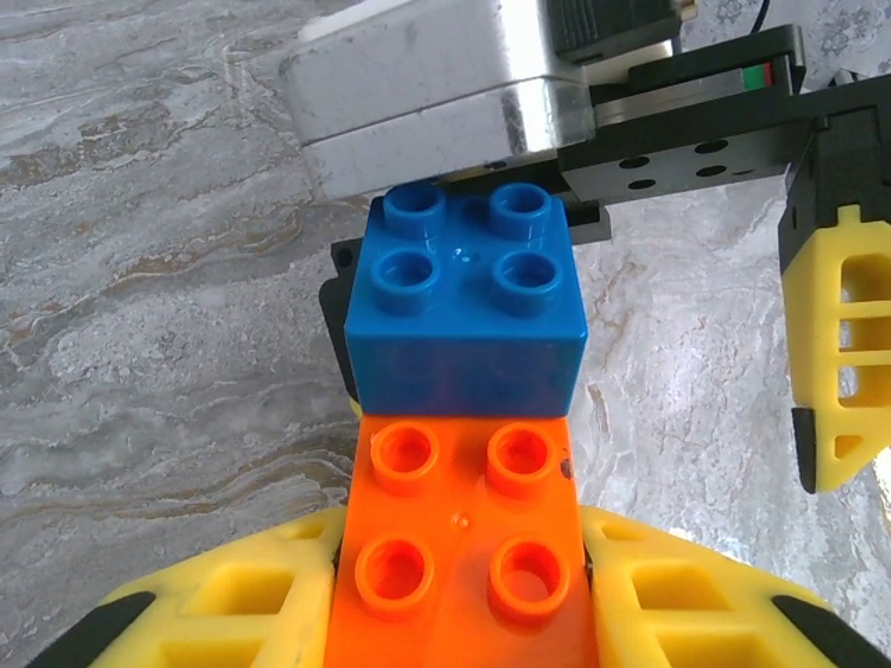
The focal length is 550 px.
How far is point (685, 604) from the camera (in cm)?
6.7
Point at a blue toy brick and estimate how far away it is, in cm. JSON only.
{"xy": [465, 319], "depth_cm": 7.1}
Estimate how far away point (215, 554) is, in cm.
7.2
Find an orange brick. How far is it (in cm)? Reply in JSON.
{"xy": [462, 571], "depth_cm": 6.7}
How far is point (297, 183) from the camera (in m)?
0.299
